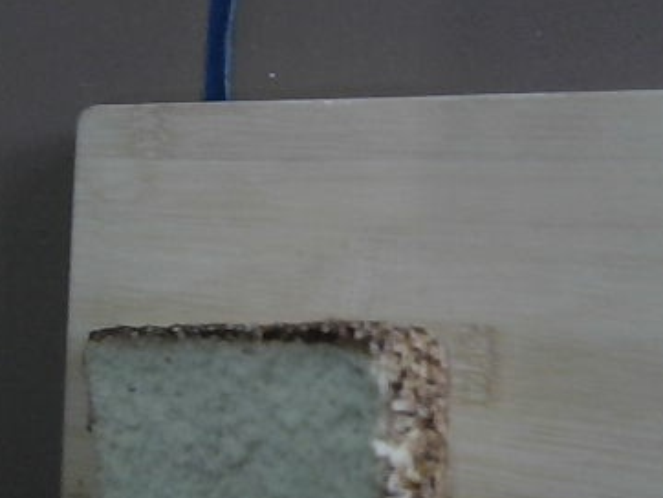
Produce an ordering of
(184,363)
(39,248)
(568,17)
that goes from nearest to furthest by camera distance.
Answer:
(184,363), (568,17), (39,248)

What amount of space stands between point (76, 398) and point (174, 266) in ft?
0.160

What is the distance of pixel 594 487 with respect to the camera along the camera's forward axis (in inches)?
7.45

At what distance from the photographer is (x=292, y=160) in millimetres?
221

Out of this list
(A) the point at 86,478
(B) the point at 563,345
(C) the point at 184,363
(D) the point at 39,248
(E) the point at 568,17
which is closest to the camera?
(C) the point at 184,363

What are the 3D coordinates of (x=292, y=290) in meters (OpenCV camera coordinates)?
(-0.010, 0.011, 0.218)

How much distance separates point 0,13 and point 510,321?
0.192 metres

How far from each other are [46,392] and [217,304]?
75 mm

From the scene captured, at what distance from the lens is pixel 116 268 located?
0.774 ft

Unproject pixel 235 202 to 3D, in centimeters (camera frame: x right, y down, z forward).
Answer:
(-2.6, -1.2, 22.5)

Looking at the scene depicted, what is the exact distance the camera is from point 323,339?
0.451 ft

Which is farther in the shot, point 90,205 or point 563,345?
point 90,205

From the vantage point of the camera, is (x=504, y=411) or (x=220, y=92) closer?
(x=504, y=411)

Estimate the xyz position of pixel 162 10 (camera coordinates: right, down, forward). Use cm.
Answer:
(-5.1, -7.1, 25.6)

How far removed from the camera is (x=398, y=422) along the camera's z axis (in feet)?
0.450

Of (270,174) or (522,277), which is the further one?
(270,174)

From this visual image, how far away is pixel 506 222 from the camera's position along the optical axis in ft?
0.662

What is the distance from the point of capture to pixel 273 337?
140 mm

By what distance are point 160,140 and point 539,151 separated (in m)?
0.102

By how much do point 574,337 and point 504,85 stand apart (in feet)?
0.223

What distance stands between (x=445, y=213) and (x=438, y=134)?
0.019m

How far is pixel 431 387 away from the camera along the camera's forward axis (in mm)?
143

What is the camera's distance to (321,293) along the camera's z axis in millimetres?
215
